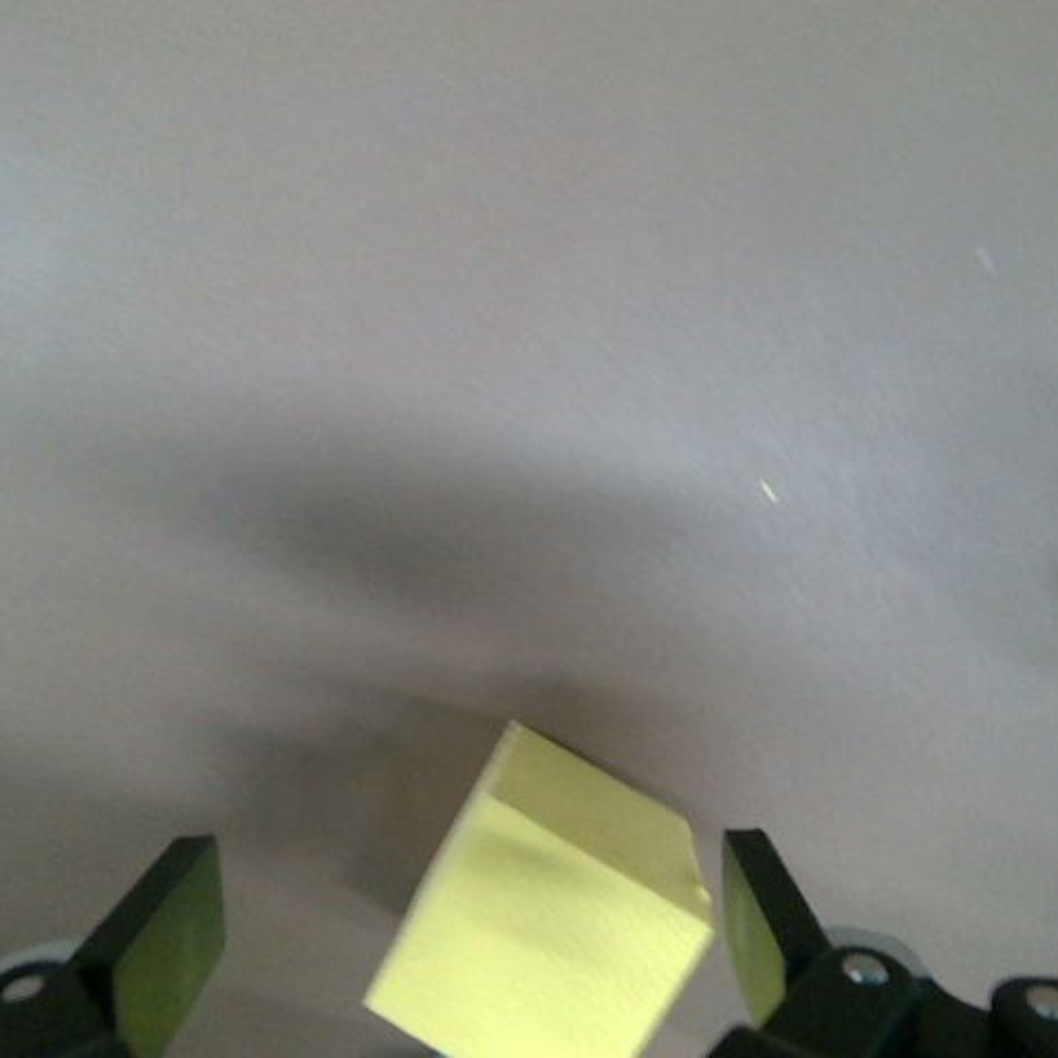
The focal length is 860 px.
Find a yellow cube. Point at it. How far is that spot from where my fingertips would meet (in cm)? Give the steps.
Where the fingertips would meet: pixel (473, 843), depth ≈ 16.4 cm
Yellow cube: pixel (545, 929), depth ≈ 19.7 cm
Forward = object depth - fingertip depth = 19.7 - 16.4 = 3.3 cm
Right of the fingertips ≈ 1.4 cm
Down from the fingertips ≈ 3.2 cm
Straight-line distance = sqrt(forward^2 + right^2 + down^2) = sqrt(3.3^2 + 1.4^2 + 3.2^2) = 4.8 cm
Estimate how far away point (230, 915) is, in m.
0.267
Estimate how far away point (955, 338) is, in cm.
23.9
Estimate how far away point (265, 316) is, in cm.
25.7
